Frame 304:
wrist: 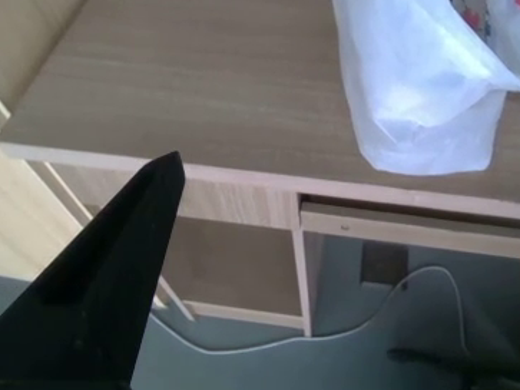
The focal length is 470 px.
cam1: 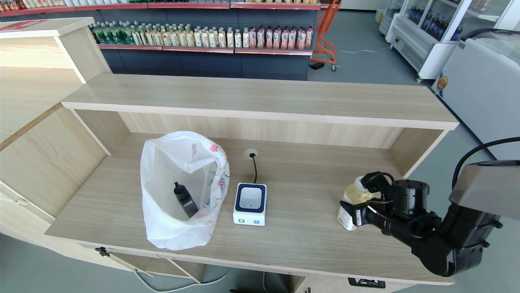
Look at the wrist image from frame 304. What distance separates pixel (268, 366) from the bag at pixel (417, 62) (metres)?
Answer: 0.842 meters.
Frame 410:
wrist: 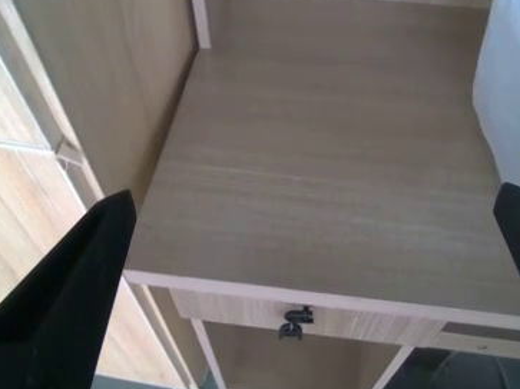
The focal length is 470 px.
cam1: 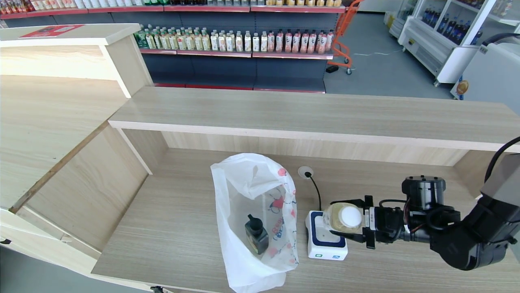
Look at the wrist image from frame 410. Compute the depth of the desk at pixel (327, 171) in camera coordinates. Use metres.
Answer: 0.491 meters.
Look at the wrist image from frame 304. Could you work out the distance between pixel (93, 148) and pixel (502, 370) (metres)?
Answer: 0.931 meters.
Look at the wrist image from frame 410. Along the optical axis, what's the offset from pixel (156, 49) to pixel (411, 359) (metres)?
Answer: 0.547 meters.
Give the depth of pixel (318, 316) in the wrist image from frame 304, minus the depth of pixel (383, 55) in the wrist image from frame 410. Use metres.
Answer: 0.474 meters.
